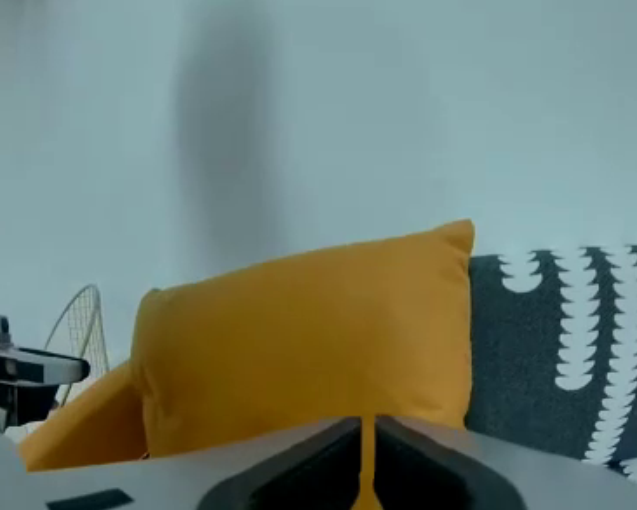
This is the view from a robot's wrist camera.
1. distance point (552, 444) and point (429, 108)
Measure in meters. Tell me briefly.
The direct distance between point (552, 444) and point (429, 108) works out to 0.462 m.
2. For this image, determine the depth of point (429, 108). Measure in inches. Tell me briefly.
The camera is separated from point (429, 108) by 11.1 in.
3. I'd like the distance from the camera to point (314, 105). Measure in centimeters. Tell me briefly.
From where the picture was taken, point (314, 105) is about 34.7 cm away.
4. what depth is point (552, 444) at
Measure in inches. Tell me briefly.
In camera coordinates, point (552, 444) has a depth of 8.1 in.
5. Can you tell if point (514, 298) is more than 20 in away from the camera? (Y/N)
N
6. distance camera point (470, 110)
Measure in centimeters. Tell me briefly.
The camera sees point (470, 110) at a depth of 26.0 cm.
